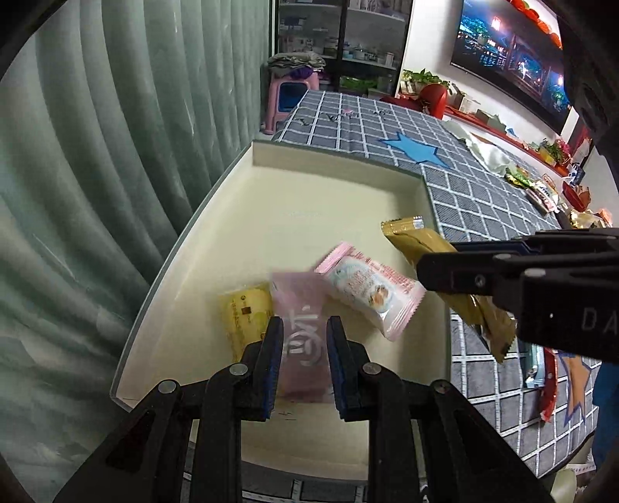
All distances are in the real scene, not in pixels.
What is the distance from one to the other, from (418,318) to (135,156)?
534 millimetres

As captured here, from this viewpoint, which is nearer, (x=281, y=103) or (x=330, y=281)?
(x=330, y=281)

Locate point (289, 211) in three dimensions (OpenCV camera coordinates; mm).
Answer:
(-14, -52, 230)

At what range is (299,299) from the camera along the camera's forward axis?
15.7 centimetres

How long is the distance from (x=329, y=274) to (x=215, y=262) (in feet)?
0.319

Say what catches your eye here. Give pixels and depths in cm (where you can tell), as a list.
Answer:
- green curtain (97, 155)
- yellow packet (248, 317): 15.0 cm
- pale pink snack packet (302, 341): 13.9 cm
- shallow cream box (310, 201): 24.0 cm
- pink-and-white packet (368, 286): 16.2 cm

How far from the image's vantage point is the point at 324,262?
0.177 m

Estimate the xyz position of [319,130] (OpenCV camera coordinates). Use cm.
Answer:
(2.5, -21.6, 34.2)

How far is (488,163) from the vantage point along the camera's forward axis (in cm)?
35.3

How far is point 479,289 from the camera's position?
0.074 metres

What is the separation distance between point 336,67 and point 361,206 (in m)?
1.716

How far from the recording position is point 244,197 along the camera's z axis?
0.240m

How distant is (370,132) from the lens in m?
0.355

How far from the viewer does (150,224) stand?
0.463 metres

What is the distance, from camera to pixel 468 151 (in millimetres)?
378

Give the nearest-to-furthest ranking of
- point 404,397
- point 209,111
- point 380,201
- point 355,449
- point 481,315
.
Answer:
point 404,397
point 481,315
point 355,449
point 380,201
point 209,111

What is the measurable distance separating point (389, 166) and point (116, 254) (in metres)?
0.484

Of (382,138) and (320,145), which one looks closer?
(320,145)
